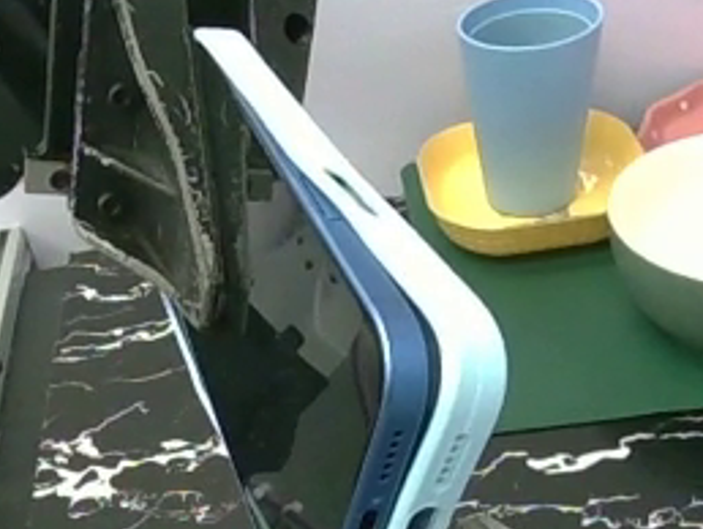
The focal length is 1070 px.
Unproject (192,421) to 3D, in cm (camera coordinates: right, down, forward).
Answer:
(-9.6, 9.4, 63.0)

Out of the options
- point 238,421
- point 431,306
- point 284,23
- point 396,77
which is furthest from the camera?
point 396,77

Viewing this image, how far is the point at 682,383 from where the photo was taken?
24.05 inches

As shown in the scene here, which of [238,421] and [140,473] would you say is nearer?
[238,421]

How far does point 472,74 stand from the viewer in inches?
27.73

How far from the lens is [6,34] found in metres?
0.369

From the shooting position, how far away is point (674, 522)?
20.97 inches

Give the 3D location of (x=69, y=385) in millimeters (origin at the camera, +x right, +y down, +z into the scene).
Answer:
(-182, 78, 670)

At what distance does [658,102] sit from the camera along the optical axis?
0.817 meters

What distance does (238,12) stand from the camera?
28.8cm

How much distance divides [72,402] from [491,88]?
0.326 metres

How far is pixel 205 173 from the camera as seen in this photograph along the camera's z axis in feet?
0.836

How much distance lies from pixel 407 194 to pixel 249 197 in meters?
0.574

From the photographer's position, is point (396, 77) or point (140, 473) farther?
point (396, 77)

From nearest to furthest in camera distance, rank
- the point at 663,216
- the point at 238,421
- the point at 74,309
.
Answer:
the point at 238,421 → the point at 663,216 → the point at 74,309

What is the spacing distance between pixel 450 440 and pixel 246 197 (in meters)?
0.086

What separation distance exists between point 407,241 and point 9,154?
0.242m

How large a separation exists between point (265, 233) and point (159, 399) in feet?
1.461

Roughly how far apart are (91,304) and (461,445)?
0.603m

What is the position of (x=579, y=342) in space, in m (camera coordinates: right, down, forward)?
(0.130, 0.047, 0.647)

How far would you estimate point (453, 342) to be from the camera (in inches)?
6.64

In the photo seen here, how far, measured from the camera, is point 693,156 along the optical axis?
66.6 cm
